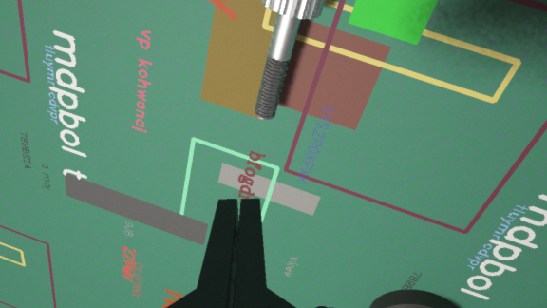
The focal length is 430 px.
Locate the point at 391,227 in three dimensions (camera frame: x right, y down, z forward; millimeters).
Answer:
(102, 63, 369)

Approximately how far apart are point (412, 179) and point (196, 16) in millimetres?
206

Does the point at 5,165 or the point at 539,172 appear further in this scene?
the point at 5,165

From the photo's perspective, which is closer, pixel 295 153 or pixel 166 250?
pixel 295 153

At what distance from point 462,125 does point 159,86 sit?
0.23m

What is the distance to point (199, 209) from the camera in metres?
0.41

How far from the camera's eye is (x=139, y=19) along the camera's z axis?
316mm

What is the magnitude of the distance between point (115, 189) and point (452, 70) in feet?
1.06

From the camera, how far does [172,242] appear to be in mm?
448

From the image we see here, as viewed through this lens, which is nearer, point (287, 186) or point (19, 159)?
point (287, 186)

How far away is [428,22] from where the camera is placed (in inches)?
10.70

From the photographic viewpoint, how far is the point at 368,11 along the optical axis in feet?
0.91

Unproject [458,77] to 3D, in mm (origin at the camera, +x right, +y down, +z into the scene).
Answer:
(123, -51, 286)

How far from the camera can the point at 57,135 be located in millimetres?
401

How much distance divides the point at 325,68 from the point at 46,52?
0.23 m

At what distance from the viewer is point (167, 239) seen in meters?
0.45

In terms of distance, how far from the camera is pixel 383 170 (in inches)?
13.36
